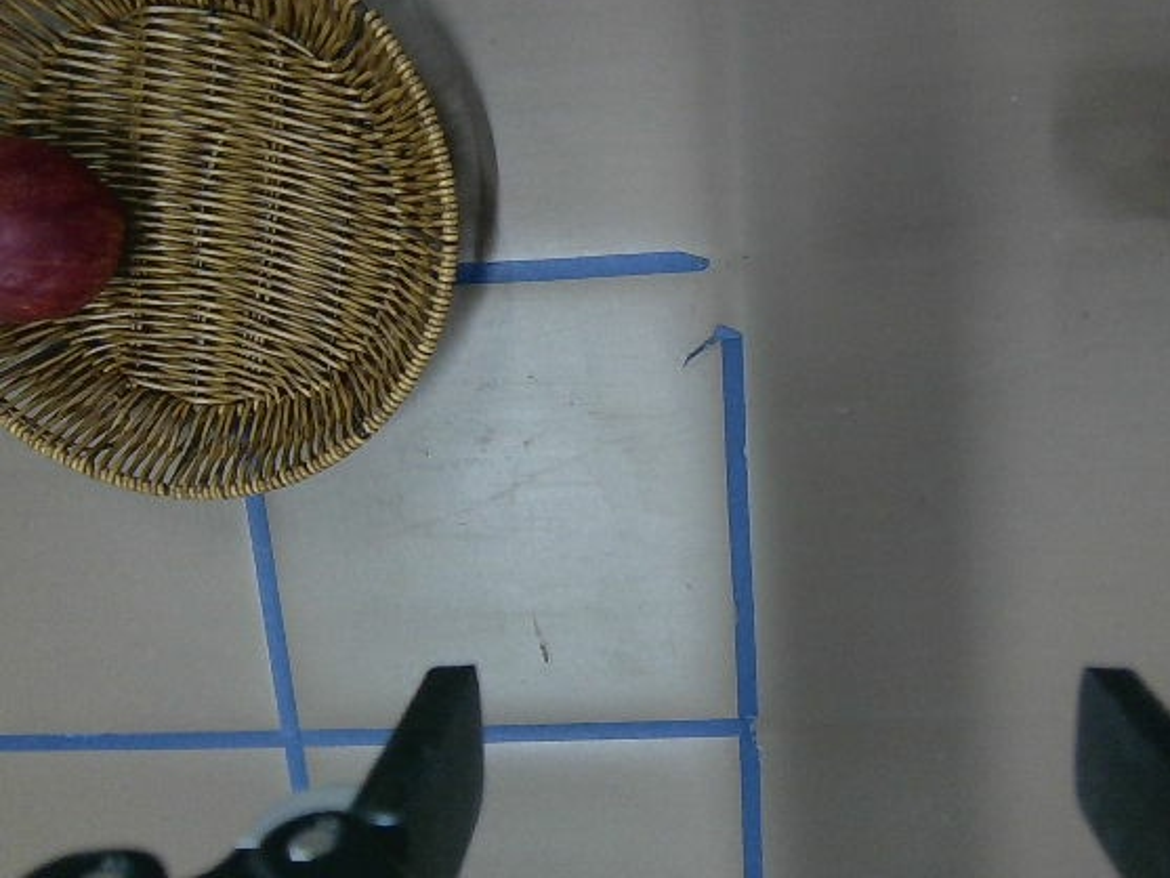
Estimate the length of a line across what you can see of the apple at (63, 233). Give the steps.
Actual size ≈ 6.8 cm
Edges: (63, 152), (63, 316)
Size in the image = 316 − 152 = 164 px
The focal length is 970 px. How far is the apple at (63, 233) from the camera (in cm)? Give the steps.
Depth = focal length × actual size / size in the image = 970 × 6.8 / 164 = 40.2 cm
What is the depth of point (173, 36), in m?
0.422
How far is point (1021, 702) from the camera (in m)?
0.481
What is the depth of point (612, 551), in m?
0.473
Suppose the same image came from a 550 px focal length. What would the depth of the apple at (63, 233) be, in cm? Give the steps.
Depth = focal length × actual size / size in the image = 550 × 6.8 / 164 = 22.8 cm
